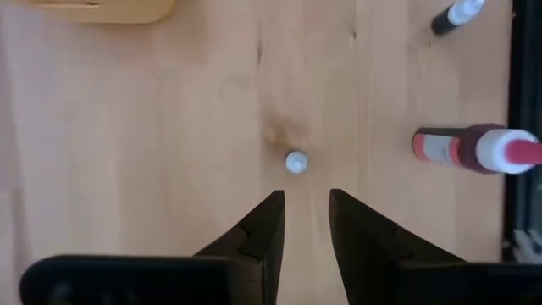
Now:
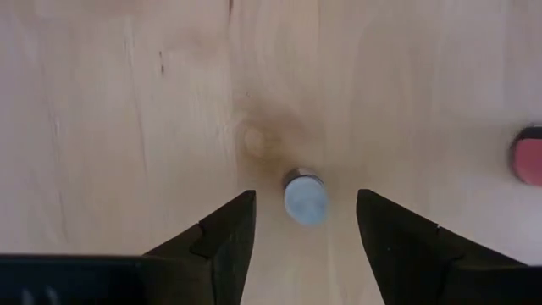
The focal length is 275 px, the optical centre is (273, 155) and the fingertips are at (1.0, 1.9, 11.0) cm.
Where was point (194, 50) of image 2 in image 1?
[238, 84]
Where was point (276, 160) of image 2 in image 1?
[282, 145]
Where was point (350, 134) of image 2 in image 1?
[322, 129]
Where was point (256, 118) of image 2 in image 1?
[271, 121]
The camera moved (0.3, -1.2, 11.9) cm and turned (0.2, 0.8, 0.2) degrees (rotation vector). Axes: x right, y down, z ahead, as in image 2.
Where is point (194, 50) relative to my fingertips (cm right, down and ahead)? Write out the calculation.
Same point in image 1: (238, 84)
Lens distortion: small
Corrected for the turn = (238, 84) rotated by (-0.2, -0.8, -0.2) degrees = (234, 85)
Shift in x = 234 - 194 = 40 px
Pixels from centre = 234 - 273 = -39 px
Depth = (focal length * move right - pixels from centre * move ahead) / shift = (275 * 0.3 - (-39) * 11.9) / 40 = (82.5 - (-464.1)) / 40 = 546.6 / 40 = 13.7 cm
Right of the camera = (x - centre x) * depth / focal length = (194 - 273) * 13.7 / 275 = -3.9 cm
Down from the camera = (y - centre y) * depth / focal length = (50 - 155) * 13.7 / 275 = -5.2 cm
From the fingertips = (right, down, depth) - fingertips = (-3.9, -5.2, 13.7) - (1.0, 1.9, 11.0) = (-4.9, -7.1, 2.7) cm
Between the fingers? no
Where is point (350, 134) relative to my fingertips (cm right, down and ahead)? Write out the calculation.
Same point in image 1: (322, 129)
Lens distortion: small
Corrected for the turn = (322, 129) rotated by (-0.2, -0.8, -0.2) degrees = (318, 130)
Shift in x = 318 - 350 = -32 px
Pixels from centre = 318 - 273 = 45 px
Depth = (focal length * move right - pixels from centre * move ahead) / shift = (275 * 0.3 - 45 * 11.9) / (-32) = (82.5 - 535.5) / (-32) = -453 / (-32) = 14.2 cm
Right of the camera = (x - centre x) * depth / focal length = (350 - 273) * 14.2 / 275 = 4.0 cm
Down from the camera = (y - centre y) * depth / focal length = (134 - 155) * 14.2 / 275 = -1.1 cm
From the fingertips = (right, down, depth) - fingertips = (4.0, -1.1, 14.2) - (1.0, 1.9, 11.0) = (3.0, -3.0, 3.2) cm
Between the fingers? no
